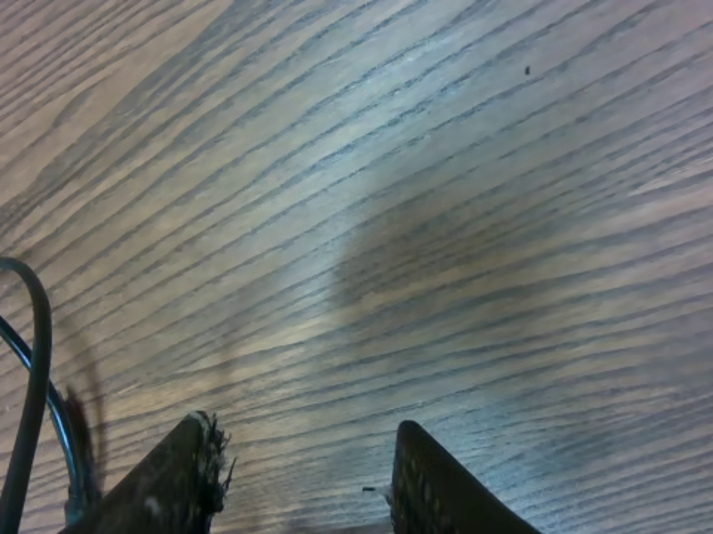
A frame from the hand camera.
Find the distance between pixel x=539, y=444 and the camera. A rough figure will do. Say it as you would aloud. Eighteen centimetres
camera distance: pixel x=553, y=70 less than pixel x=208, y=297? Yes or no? Yes
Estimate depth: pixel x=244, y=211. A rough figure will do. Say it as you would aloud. Eighteen centimetres
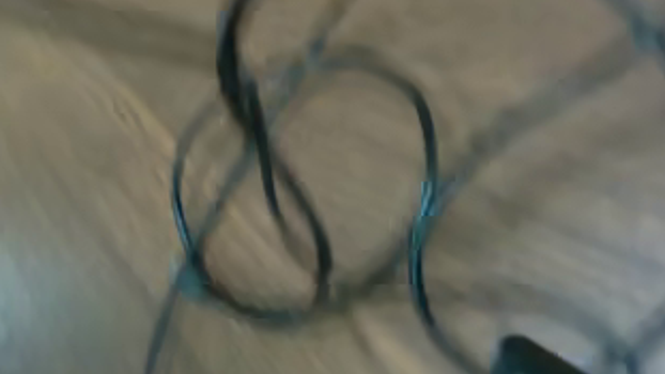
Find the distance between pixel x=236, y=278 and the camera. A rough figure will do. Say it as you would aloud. Thirty-four centimetres
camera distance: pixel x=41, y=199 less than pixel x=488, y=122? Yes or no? No
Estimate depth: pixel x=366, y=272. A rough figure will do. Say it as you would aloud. Thirty-one centimetres
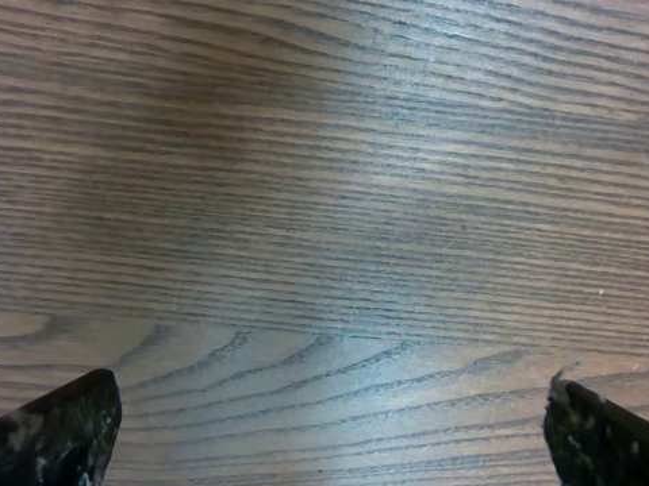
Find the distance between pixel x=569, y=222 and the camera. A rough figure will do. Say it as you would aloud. Sixteen centimetres
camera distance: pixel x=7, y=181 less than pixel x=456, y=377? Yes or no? Yes
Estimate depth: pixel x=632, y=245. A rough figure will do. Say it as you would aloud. Sixteen centimetres
